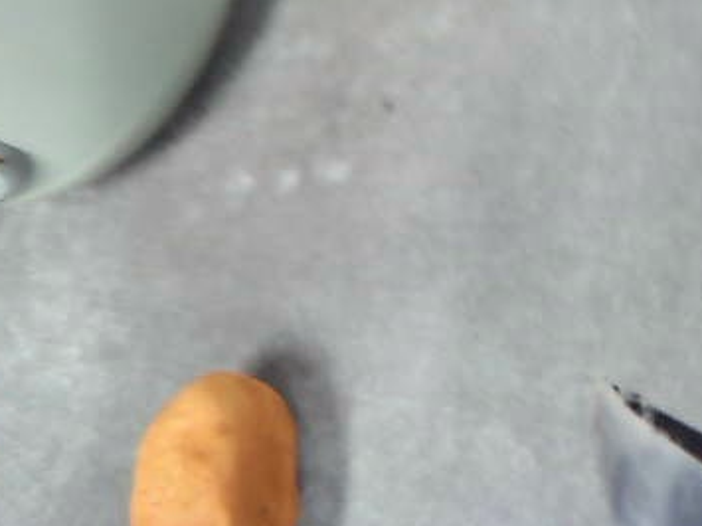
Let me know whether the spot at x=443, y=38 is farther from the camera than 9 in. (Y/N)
Y
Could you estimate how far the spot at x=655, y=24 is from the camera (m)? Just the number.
0.329
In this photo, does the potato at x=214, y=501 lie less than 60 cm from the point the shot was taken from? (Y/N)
Y
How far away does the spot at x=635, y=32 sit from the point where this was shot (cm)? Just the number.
33.2
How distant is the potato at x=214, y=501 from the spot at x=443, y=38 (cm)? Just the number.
20.6
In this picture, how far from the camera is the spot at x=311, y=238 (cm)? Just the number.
38.2
